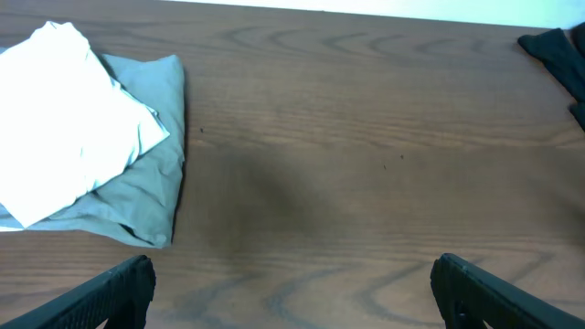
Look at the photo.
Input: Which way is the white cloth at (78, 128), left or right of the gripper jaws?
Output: left
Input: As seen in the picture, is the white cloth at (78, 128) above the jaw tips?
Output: yes
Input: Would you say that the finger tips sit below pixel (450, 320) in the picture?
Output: no
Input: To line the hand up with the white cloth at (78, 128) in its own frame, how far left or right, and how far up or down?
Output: left by 9.6 inches, then down by 1.4 inches
